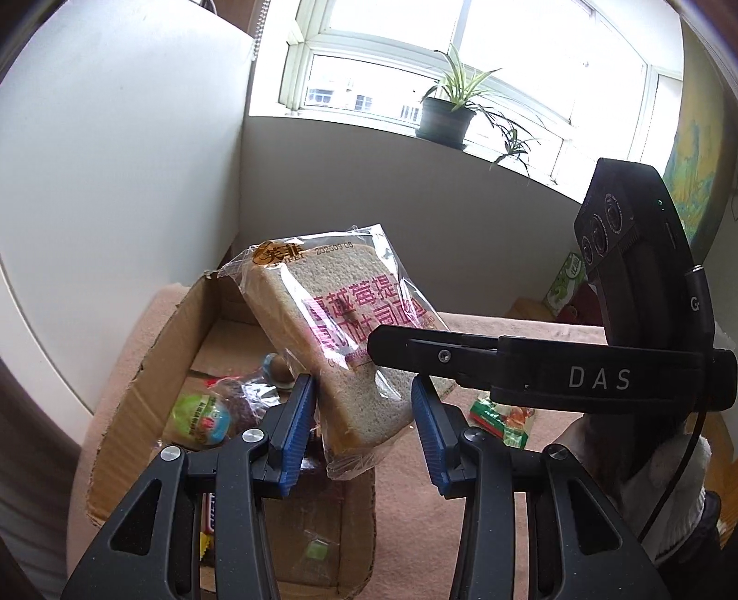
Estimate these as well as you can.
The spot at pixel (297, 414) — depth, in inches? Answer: Roughly 3.4 in from the viewpoint.
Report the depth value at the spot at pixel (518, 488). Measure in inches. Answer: 2.4 in, roughly.
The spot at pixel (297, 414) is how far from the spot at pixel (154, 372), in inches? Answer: Straight line: 6.3 in.
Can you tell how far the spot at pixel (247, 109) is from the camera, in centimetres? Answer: 50.9 cm, roughly.
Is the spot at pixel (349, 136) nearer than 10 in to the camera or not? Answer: No.
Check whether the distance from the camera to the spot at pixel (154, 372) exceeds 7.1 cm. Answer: Yes.
